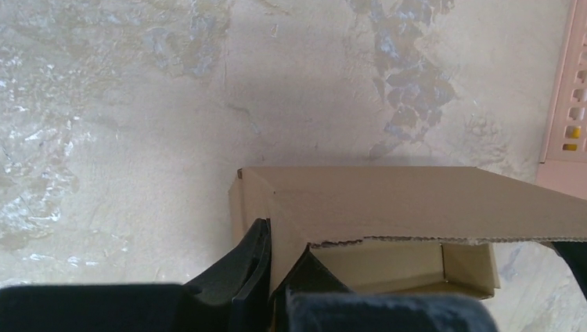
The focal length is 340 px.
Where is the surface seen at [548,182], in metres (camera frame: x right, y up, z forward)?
(0.294, -0.020, 0.383)

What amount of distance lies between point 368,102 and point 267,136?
95 mm

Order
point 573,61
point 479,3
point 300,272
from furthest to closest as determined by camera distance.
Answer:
1. point 573,61
2. point 479,3
3. point 300,272

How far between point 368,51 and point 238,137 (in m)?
0.132

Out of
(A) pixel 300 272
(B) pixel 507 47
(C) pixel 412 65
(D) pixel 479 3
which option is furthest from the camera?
(B) pixel 507 47

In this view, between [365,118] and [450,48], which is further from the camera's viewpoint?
[450,48]

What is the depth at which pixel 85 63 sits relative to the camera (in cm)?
20.3

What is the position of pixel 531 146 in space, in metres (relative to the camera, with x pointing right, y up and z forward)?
(0.275, 0.022, 0.384)

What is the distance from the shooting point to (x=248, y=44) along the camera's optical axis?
9.49 inches

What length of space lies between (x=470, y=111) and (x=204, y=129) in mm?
265

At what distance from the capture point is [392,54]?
29.2 centimetres

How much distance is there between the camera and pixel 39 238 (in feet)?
0.668

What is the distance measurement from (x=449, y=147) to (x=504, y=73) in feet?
0.347

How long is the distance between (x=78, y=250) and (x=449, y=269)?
272 millimetres

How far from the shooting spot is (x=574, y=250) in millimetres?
180

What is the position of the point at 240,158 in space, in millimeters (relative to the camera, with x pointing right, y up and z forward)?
(-39, 5, 248)

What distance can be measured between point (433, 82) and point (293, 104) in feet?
0.474

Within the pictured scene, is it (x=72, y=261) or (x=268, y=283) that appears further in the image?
(x=72, y=261)

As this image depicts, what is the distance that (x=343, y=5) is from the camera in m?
0.268

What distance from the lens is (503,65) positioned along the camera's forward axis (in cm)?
35.0

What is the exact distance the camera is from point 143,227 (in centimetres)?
22.7

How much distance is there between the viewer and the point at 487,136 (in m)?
0.353
